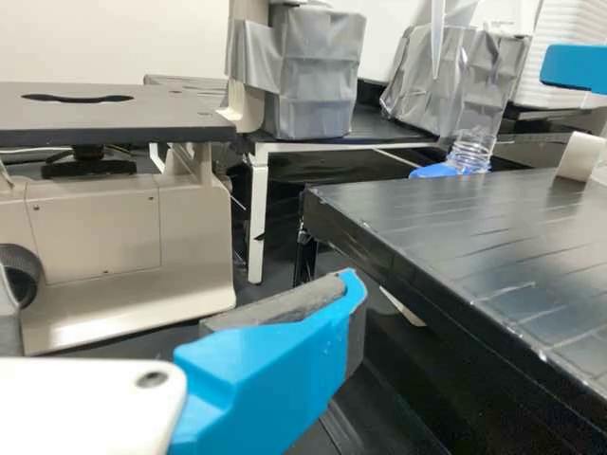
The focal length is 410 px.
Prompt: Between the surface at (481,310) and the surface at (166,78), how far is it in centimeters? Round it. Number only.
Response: 78

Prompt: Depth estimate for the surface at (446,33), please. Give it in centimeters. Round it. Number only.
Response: 43

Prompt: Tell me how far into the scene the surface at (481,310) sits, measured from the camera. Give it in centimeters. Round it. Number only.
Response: 17

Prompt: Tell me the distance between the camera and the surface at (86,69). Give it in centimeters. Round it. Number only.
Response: 88

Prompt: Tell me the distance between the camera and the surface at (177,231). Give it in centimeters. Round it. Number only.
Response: 36

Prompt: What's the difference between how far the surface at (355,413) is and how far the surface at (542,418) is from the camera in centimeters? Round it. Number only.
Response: 16

